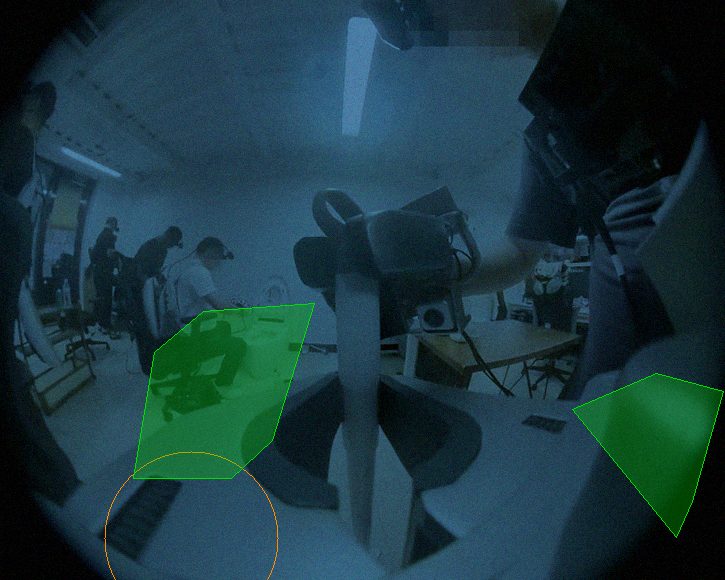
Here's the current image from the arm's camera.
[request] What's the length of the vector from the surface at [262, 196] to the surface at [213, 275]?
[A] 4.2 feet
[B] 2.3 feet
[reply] [A] 4.2 feet
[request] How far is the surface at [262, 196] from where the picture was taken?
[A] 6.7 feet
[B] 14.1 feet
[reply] [A] 6.7 feet
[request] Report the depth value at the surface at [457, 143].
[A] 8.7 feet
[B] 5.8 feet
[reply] [B] 5.8 feet
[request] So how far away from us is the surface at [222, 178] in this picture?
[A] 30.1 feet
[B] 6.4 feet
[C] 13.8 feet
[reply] [B] 6.4 feet
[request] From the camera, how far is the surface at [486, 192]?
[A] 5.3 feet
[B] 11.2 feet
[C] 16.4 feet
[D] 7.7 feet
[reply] [D] 7.7 feet
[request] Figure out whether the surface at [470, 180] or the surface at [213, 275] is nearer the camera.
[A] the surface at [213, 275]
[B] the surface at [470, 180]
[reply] [A] the surface at [213, 275]
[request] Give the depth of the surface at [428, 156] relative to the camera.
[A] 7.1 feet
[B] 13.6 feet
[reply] [A] 7.1 feet
